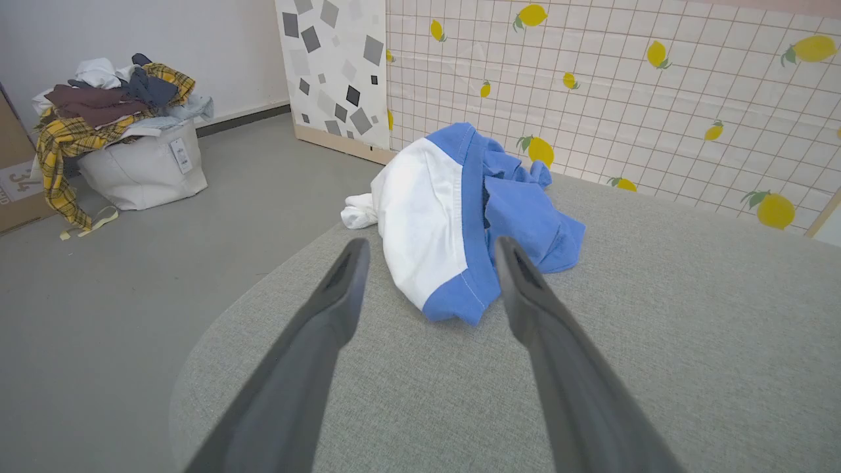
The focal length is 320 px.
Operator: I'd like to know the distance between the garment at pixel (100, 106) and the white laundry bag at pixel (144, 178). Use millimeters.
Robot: Best guess: 245 millimeters.
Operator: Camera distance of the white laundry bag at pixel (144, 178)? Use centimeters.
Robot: 103.1 centimeters, roughly.
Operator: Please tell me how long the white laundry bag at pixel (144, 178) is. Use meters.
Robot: 0.357 meters end to end.
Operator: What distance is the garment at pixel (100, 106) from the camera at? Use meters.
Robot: It's about 0.869 meters away.
